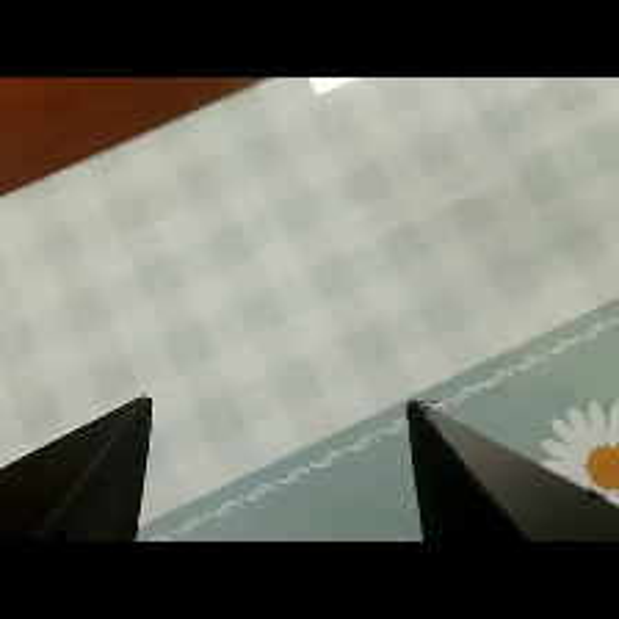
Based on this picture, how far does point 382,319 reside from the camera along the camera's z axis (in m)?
0.633

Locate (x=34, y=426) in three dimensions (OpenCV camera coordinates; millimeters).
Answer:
(-236, 100, 619)

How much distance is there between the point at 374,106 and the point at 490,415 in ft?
1.098

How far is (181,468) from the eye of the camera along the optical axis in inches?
23.78

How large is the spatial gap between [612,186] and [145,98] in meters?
0.484

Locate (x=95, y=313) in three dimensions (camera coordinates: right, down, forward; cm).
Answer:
(-18.8, -0.6, 64.6)

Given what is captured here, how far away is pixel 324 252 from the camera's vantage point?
65.2 centimetres

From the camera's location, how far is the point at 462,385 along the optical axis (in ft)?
2.017

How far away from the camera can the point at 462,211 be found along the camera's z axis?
657 millimetres

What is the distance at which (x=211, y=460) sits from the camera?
1.985 feet

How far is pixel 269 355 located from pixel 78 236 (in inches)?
9.02

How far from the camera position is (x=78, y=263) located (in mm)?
660

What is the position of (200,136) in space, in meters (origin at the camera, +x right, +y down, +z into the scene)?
(-0.091, -0.191, 0.689)

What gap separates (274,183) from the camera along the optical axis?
0.673 m

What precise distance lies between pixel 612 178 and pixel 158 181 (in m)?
0.454

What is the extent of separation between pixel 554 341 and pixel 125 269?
41.7 centimetres

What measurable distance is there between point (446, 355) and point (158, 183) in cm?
33.3

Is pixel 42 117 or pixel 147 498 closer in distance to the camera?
pixel 147 498

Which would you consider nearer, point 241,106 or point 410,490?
point 410,490

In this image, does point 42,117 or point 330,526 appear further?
point 42,117

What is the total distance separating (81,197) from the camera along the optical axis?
67.7 centimetres
